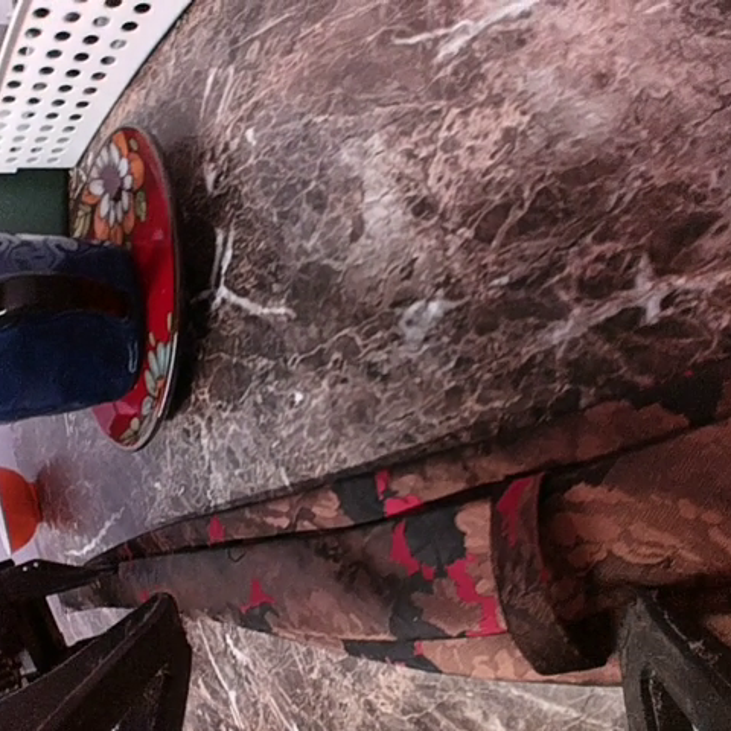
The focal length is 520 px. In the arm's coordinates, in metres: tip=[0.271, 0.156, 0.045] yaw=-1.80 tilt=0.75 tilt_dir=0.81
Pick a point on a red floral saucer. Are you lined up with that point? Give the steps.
Red floral saucer: at (124, 204)
Going straight down, the gripper lands at: (462, 590)
Gap right in the picture ~ -0.207 m
Gap up in the picture ~ 0.123 m
Picture right, in the arm's axes = (cos(yaw), sin(yaw)) = (cos(-1.80), sin(-1.80)) = (-0.227, -0.974)
Picture up, in the arm's axes = (-sin(yaw), cos(yaw)) = (0.974, -0.227)
Move = gap right * picture right + gap up * picture up = -0.207 * (-0.227, -0.974) + 0.123 * (0.974, -0.227) = (0.167, 0.174) m
New position = tip + move = (0.271, 0.156) + (0.167, 0.174) = (0.438, 0.330) m
Length of the move = sqrt(0.167**2 + 0.174**2) = 0.241 m
Lined up (within 0.02 m)? 0.241 >= 0.02, so no
